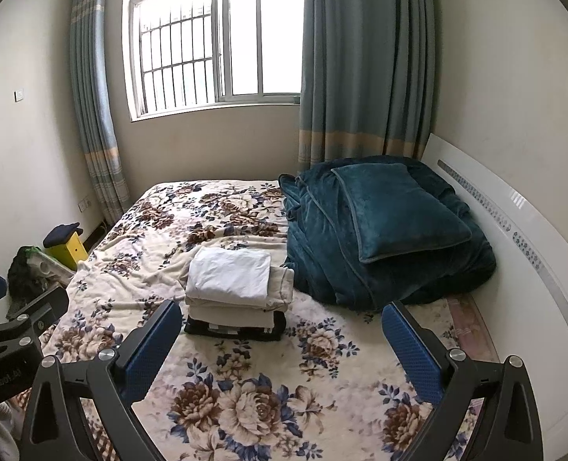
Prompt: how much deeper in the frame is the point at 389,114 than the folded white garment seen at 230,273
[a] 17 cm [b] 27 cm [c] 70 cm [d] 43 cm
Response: c

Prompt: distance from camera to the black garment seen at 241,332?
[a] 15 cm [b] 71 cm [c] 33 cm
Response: b

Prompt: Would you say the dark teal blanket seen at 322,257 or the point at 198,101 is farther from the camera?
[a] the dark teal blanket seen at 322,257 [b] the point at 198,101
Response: b

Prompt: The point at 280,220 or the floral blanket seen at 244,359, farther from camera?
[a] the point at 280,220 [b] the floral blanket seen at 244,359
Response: a

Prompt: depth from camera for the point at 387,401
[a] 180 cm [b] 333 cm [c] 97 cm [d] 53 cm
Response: d

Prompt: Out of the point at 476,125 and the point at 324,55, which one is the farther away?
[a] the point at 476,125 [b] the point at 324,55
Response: b

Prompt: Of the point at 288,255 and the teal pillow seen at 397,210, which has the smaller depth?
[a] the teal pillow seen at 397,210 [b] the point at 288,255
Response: a

